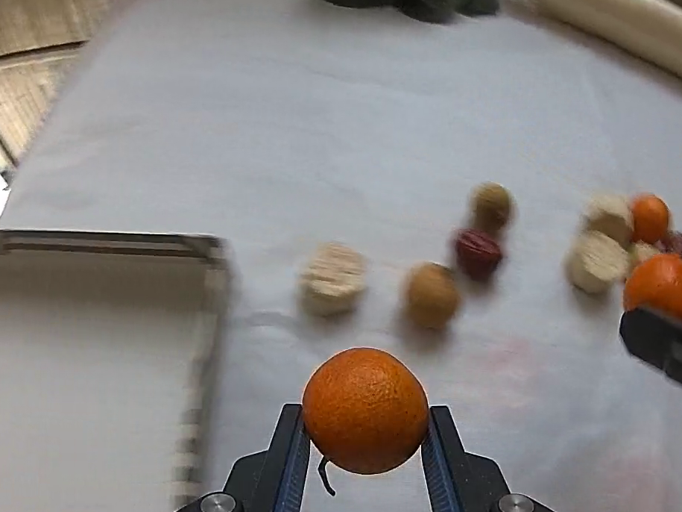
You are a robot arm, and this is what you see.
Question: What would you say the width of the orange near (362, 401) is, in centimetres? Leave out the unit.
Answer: 2.9

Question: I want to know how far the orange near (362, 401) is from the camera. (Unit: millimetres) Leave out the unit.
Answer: 105

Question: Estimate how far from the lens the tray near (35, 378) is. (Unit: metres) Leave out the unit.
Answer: 0.180

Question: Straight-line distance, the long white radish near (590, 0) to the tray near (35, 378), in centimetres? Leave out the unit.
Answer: 49.2

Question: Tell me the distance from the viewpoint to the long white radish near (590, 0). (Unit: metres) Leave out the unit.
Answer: 0.304

